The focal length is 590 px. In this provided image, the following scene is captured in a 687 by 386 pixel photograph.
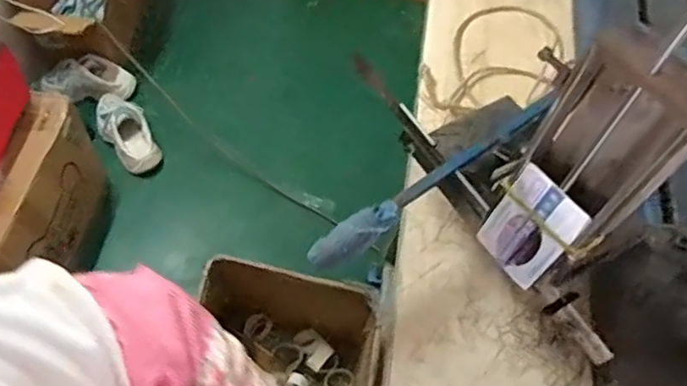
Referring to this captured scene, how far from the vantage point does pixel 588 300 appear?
55.1 cm

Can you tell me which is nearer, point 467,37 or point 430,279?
point 430,279

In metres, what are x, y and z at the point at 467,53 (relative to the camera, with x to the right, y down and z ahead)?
(0.130, -0.152, 0.686)

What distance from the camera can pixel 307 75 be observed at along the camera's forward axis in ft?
4.55

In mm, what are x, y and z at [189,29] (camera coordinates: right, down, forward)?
(-398, -418, 1470)

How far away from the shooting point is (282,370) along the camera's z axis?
3.621 ft

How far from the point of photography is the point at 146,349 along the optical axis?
279 millimetres

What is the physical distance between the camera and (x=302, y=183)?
1.33 m

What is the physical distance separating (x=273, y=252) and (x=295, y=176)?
0.590 ft

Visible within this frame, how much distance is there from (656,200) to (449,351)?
0.720ft

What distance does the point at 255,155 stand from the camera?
137.1 centimetres

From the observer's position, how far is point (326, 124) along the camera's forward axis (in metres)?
1.34

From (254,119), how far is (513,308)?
0.96 m

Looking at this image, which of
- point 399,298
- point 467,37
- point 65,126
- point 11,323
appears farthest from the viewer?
point 65,126

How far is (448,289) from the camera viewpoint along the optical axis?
546 mm

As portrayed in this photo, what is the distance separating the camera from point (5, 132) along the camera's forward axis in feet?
3.36

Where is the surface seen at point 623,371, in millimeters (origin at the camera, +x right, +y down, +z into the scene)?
(213, 140, 506)

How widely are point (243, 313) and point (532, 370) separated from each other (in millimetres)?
716

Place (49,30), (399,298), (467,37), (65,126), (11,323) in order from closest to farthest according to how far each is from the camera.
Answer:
(11,323)
(399,298)
(467,37)
(65,126)
(49,30)

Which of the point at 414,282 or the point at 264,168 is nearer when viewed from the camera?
the point at 414,282

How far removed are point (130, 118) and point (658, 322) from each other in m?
1.13

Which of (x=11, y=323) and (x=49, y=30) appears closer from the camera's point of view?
(x=11, y=323)

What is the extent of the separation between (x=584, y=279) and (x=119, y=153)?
1.08 metres
